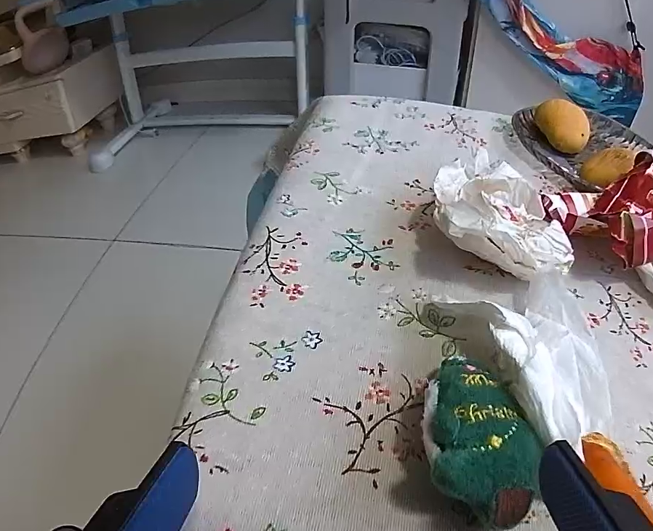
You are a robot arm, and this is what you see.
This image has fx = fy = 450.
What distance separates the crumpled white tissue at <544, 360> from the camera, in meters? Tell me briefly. The camera is 0.154m from the crumpled white tissue at <544, 360>.
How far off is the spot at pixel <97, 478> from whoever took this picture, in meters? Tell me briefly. Its depth is about 0.558m.
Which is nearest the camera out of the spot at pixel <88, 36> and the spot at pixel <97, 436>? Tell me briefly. It's the spot at pixel <97, 436>.
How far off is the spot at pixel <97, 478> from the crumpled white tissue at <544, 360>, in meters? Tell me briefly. Close to 0.655m.
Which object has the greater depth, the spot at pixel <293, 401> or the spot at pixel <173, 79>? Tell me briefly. It would be the spot at pixel <173, 79>.
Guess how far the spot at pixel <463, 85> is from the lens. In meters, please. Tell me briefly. It's 1.107m away.
